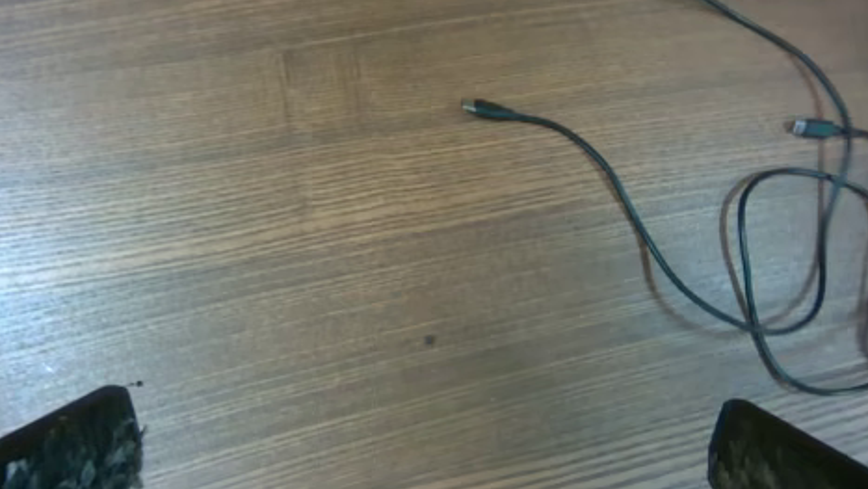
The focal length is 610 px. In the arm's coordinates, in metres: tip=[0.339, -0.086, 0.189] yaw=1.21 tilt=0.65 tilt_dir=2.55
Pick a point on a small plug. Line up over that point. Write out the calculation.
Small plug: pixel (809, 127)
Where the gripper would land: (357, 350)
Gap right in the image: about 0.266 m
Gap up in the image: about 0.129 m
Image right, in the arm's axes = (cos(yaw), sin(yaw)) = (cos(1.21), sin(1.21)) = (0.353, 0.936)
Image up, in the arm's axes = (-sin(yaw), cos(yaw)) = (-0.936, 0.353)
Move = gap right * image right + gap up * image up = 0.266 * (0.353, 0.936) + 0.129 * (-0.936, 0.353) = (-0.027, 0.295) m
Target = tip + move = (0.339, -0.086) + (-0.027, 0.295) = (0.312, 0.209) m
Distance to move = sqrt((-0.027)^2 + 0.295^2) = 0.296 m
Lined up already (within 0.02 m)? 0.296 >= 0.02, so no
